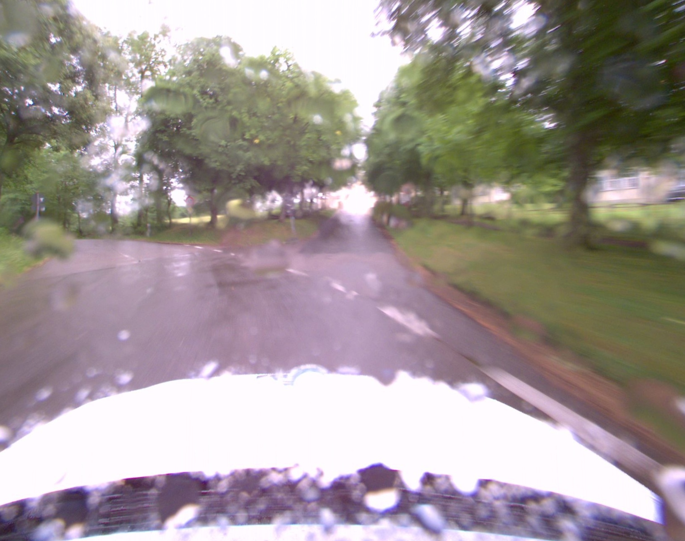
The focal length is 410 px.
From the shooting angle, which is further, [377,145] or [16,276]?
[377,145]

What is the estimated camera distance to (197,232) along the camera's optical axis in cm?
2625

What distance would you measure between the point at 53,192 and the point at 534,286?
6332 centimetres

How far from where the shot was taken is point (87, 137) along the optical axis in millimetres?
18210

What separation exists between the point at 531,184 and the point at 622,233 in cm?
1019

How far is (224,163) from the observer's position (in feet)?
76.7

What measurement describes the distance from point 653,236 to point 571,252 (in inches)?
251

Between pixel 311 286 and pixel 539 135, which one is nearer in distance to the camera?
pixel 311 286

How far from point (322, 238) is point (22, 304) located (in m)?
20.6

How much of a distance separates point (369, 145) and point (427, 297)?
116ft

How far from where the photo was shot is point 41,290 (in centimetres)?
907

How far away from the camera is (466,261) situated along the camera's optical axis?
1103 centimetres

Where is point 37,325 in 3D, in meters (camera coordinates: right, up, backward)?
(-4.77, -0.87, -5.86)

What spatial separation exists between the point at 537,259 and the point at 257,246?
15.9m

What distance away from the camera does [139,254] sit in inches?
704

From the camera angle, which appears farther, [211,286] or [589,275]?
[211,286]

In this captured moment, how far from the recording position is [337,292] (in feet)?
29.0

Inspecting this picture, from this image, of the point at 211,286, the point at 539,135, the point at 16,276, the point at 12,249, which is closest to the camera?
the point at 211,286

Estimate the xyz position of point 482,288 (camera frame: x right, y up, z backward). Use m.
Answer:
(2.55, -0.28, -8.25)

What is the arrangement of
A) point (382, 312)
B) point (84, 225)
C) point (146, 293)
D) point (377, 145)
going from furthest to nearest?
point (84, 225) → point (377, 145) → point (146, 293) → point (382, 312)

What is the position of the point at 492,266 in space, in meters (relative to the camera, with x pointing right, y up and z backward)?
(3.16, 0.14, -9.54)

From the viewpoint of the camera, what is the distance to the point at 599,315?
18.0 feet

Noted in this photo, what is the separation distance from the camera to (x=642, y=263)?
27.6 feet
